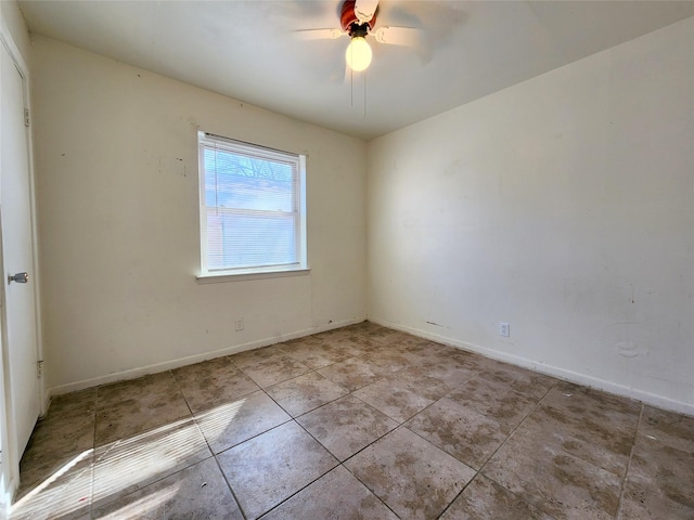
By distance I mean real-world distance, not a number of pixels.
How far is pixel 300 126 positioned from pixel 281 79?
832 millimetres

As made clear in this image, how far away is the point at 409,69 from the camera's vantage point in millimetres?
2234

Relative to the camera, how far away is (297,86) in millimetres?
2469

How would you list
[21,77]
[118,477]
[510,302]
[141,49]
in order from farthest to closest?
[510,302]
[141,49]
[21,77]
[118,477]

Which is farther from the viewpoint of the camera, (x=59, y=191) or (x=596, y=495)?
(x=59, y=191)

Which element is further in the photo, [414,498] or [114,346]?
[114,346]

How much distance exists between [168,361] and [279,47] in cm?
259

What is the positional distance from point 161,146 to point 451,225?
2.75m

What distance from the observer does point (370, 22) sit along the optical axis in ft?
5.55

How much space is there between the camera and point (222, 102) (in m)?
2.65

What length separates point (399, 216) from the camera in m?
3.49

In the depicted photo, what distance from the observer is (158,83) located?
7.63ft

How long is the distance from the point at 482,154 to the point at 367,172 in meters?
1.54

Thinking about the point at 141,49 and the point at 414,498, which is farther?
the point at 141,49

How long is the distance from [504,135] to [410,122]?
107 cm

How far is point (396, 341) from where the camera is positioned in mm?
3146

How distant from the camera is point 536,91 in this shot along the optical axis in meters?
2.35

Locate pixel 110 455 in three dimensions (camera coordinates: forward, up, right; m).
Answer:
(1.48, -1.01, -1.22)

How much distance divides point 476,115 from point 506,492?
9.39 ft

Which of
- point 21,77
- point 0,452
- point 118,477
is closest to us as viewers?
point 0,452

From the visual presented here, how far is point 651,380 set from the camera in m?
1.93

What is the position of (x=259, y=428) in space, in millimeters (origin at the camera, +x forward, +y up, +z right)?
(1686, -992, -514)

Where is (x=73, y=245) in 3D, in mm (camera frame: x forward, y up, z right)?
(2035, 104, -1945)
